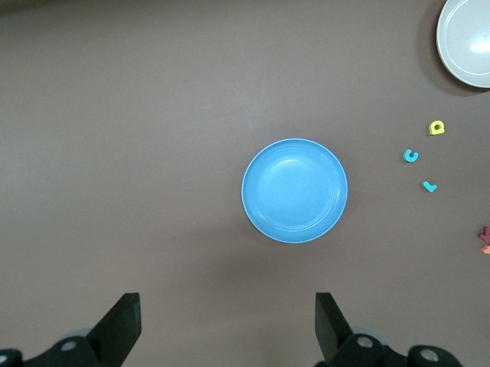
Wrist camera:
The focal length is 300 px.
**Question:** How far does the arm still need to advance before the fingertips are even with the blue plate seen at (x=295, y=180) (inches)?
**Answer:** 16.1 inches

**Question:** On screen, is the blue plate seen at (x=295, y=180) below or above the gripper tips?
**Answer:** above

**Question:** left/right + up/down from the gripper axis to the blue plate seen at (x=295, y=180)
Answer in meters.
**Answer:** 0.101 meters to the right; 0.039 meters up

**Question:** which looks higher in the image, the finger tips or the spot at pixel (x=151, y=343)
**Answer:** the finger tips

